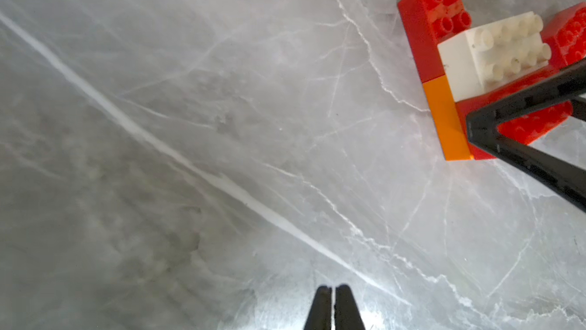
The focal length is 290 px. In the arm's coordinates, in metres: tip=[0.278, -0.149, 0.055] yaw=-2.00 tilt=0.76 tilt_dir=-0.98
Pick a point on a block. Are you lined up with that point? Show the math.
Block: pixel (498, 51)
Where the gripper would land if lowered vertically: (288, 270)
Offset right in the image ≈ 0.101 m
Offset up in the image ≈ 0.101 m
Image right, in the arm's axes = (cos(yaw), sin(yaw)) = (cos(-2.00), sin(-2.00)) = (-0.416, -0.909)
Image up, in the arm's axes = (-sin(yaw), cos(yaw)) = (0.909, -0.416)
Move = offset right × image right + offset up × image up = 0.101 × (-0.416, -0.909) + 0.101 × (0.909, -0.416) = (0.050, -0.134) m
Goal = tip + move = (0.278, -0.149) + (0.050, -0.134) = (0.328, -0.283) m
Distance to move = √(0.050² + (-0.134)²) = 0.143 m
Lined up (within 0.02 m)? 0.143 ≥ 0.02, so no
